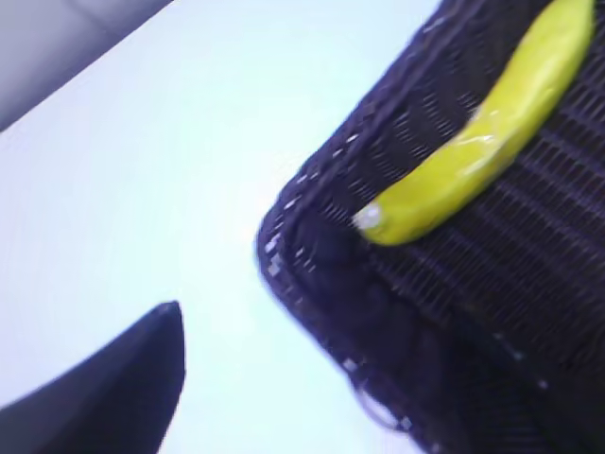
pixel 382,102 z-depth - 22.1 centimeters
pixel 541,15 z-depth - 24.3 centimeters
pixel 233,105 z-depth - 35.9 centimeters
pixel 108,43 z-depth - 41.3 centimeters
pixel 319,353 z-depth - 31.7 centimeters
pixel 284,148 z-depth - 34.2 centimeters
